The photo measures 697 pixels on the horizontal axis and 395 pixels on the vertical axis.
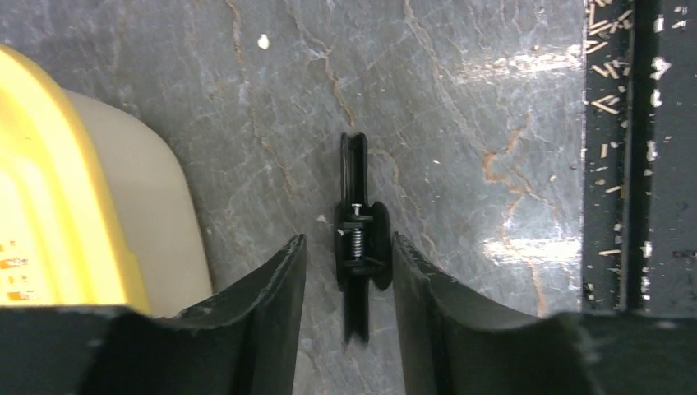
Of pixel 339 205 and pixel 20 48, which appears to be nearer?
pixel 339 205

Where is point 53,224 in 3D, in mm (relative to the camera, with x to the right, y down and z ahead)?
(-105, 9, 123)

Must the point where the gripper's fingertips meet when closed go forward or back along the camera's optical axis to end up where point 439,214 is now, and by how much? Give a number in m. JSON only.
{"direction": "forward", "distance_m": 0.025}

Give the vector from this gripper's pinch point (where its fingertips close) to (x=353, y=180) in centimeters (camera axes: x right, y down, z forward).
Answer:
(0.1, -2.8, 3.0)

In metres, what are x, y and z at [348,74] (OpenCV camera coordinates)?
(-0.003, -0.062, 0.177)

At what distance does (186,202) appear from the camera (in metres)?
0.196

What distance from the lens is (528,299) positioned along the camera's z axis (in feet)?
0.552

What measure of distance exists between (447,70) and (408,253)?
0.092 metres

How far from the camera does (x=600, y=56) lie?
14.9 centimetres

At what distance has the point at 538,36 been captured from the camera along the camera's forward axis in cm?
15.2

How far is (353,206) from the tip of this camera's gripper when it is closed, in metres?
0.032

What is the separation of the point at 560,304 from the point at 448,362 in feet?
0.438

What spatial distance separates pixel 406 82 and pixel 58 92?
14.1 cm

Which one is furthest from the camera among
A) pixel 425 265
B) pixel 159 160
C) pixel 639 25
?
pixel 159 160

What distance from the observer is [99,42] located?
21.7 centimetres

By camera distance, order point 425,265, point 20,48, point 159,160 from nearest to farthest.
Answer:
point 425,265, point 159,160, point 20,48

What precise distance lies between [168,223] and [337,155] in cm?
9.0

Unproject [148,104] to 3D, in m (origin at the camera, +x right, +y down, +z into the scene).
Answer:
(-0.125, -0.057, 0.213)

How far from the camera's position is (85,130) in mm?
131

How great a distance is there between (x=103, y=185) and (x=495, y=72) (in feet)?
0.549

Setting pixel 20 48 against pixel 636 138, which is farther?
pixel 20 48

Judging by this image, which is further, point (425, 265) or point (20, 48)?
point (20, 48)

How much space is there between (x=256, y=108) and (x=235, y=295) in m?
0.132

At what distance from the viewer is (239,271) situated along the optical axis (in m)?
0.212

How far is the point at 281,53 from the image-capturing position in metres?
0.185

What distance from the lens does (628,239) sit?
15.5 cm

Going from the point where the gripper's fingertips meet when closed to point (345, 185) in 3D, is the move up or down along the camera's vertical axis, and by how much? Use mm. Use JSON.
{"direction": "up", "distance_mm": 25}
